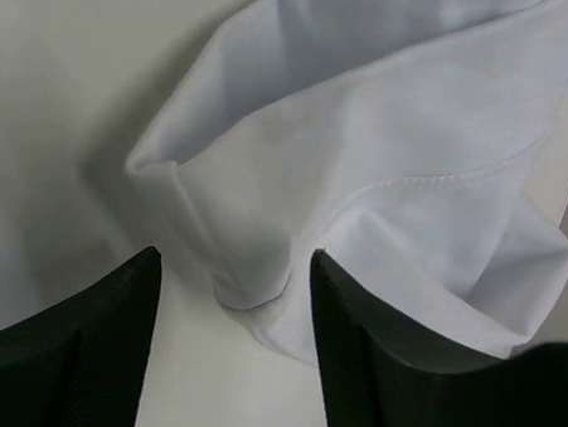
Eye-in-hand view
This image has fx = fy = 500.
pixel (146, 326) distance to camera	13 centimeters
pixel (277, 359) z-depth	28 centimeters
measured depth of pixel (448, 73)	14 centimeters
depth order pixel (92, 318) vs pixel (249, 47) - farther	pixel (249, 47)
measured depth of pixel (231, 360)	25 centimeters
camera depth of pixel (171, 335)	22 centimeters
